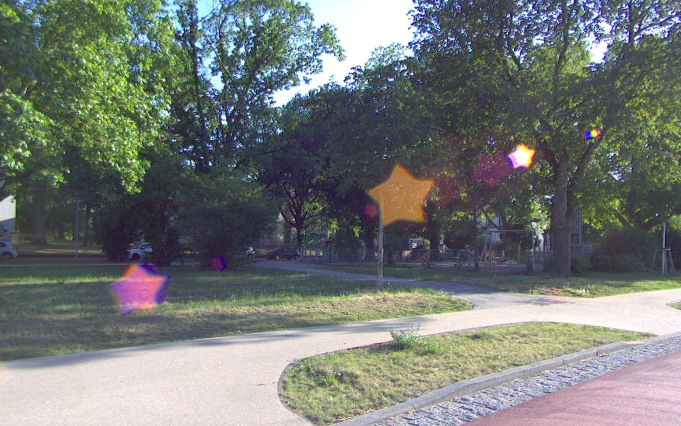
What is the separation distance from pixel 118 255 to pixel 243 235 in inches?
521

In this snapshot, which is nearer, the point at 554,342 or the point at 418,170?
the point at 554,342

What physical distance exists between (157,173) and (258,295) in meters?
13.2

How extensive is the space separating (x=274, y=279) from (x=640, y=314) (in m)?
10.7

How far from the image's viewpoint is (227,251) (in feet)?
73.1

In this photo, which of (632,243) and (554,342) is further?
(632,243)

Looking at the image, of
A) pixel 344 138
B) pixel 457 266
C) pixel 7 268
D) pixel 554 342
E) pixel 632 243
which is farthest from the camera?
pixel 632 243

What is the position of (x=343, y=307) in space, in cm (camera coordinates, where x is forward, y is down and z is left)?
(1063, 193, -6)

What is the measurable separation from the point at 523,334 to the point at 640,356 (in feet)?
5.35

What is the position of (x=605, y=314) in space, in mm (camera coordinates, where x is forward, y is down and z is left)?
(11903, 2205, -5936)

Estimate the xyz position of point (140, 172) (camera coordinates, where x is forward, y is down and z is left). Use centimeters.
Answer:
(2190, -176, 897)

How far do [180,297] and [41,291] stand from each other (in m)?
3.89

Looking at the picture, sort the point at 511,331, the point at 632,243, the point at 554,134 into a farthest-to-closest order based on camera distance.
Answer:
the point at 632,243, the point at 554,134, the point at 511,331

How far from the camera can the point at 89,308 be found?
9.50 m

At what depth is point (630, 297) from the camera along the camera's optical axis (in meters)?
15.7

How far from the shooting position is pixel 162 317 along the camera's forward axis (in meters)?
8.54

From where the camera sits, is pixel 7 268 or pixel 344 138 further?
pixel 7 268

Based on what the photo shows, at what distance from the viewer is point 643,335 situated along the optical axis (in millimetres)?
9253

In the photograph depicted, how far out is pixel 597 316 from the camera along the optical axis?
37.0 feet

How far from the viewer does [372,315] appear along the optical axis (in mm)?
10286

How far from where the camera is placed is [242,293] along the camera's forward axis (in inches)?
501

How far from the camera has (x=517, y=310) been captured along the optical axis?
11.9 metres

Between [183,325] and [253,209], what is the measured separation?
12.5m
